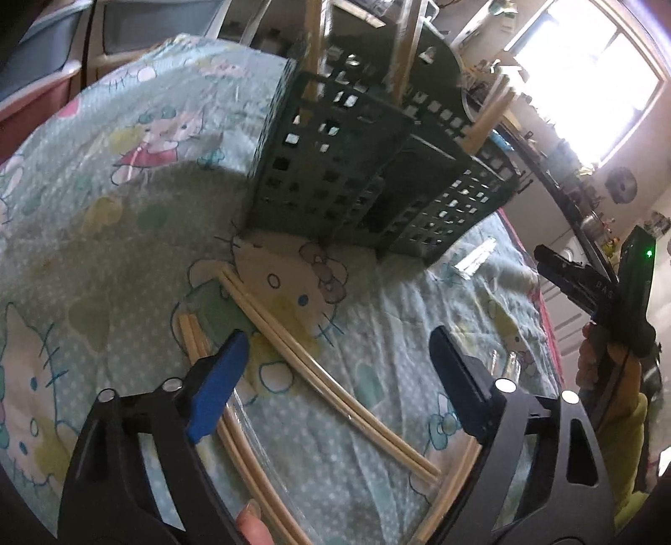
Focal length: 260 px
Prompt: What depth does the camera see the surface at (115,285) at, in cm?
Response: Its depth is about 9.8 centimeters.

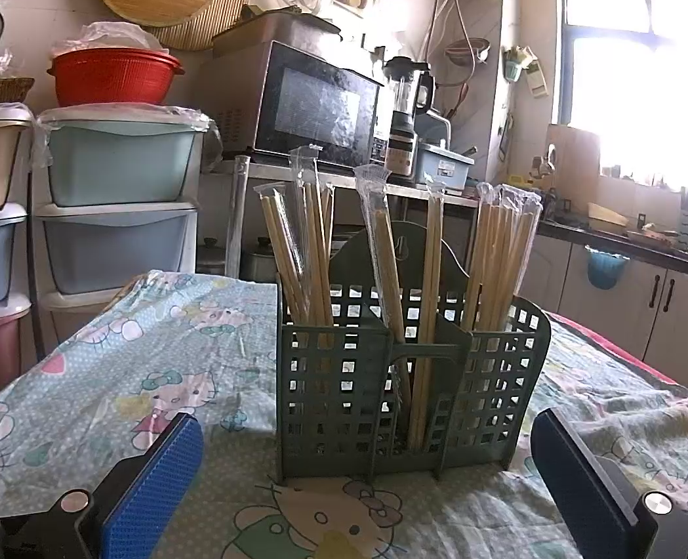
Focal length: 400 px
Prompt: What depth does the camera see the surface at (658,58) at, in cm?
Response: Its depth is about 148.2 centimeters.

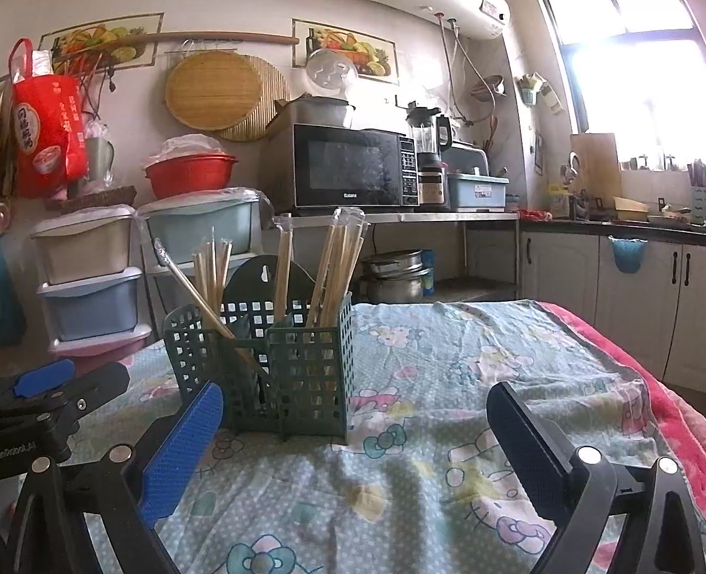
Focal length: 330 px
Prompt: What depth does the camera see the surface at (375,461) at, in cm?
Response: Its depth is about 23.6 centimeters.

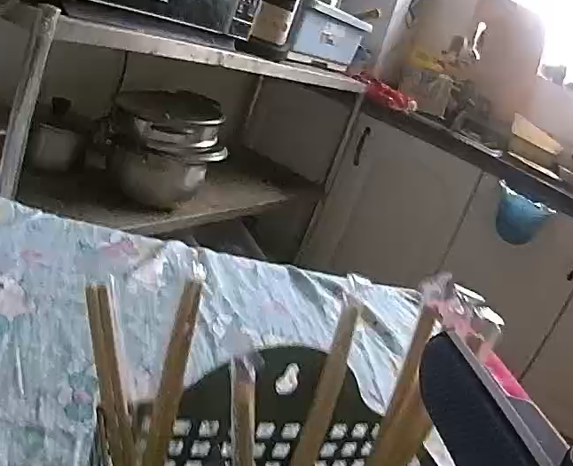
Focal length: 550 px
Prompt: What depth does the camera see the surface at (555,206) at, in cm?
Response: Its depth is about 141.4 centimeters.

